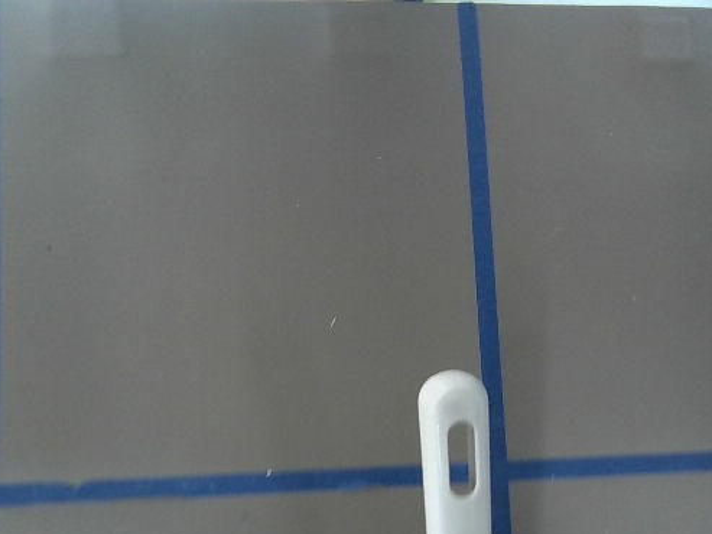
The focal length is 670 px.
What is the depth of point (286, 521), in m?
0.311
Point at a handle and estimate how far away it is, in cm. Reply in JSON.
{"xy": [451, 397], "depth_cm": 32.1}
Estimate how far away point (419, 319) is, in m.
0.325
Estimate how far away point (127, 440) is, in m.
0.309
